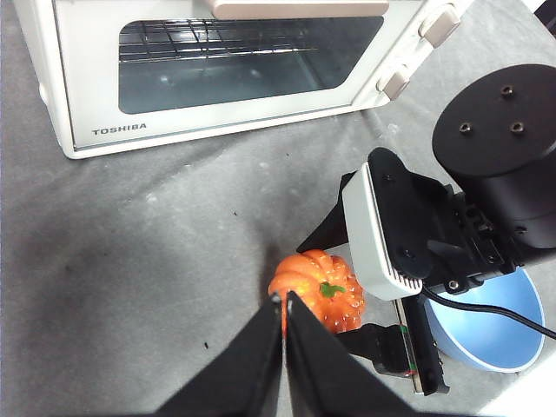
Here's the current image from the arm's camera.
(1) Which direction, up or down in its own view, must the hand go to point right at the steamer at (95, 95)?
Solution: In the picture, up.
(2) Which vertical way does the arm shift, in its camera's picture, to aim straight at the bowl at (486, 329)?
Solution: Down, as the camera sees it.
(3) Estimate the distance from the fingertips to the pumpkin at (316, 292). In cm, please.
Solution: Approximately 18.0 centimeters.
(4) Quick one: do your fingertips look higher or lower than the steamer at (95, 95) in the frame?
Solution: The fingertips are lower in the frame.
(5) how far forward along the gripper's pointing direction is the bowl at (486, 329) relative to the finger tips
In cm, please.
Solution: Still 23.3 centimeters.
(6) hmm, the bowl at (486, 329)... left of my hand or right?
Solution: Right, no doubt.
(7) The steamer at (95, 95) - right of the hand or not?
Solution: no
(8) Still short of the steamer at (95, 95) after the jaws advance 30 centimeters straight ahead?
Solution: no
